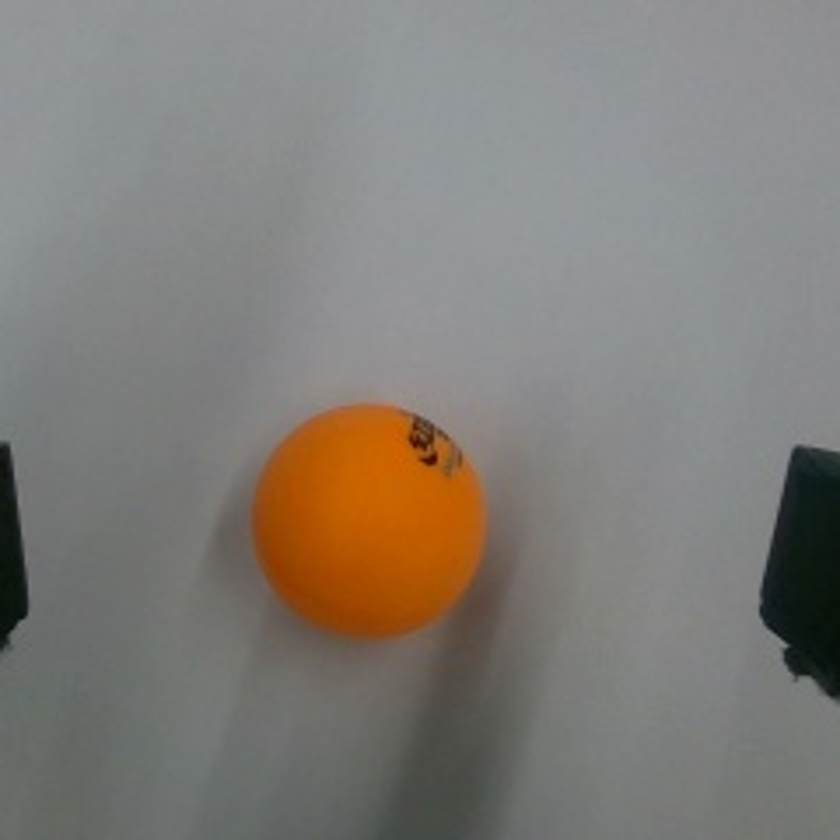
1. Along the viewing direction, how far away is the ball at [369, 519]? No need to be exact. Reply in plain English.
From where the picture was taken, the ball at [369, 519] is about 12 centimeters away.
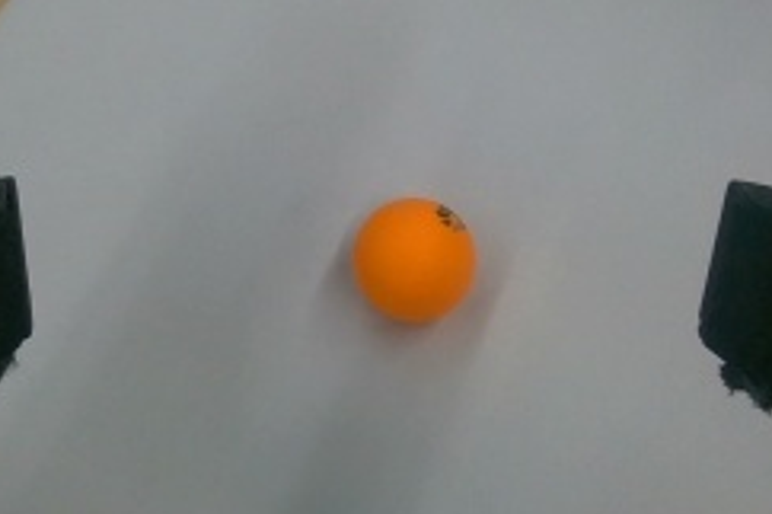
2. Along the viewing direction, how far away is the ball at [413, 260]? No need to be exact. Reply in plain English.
From where the picture was taken, the ball at [413, 260] is about 22 centimeters away.
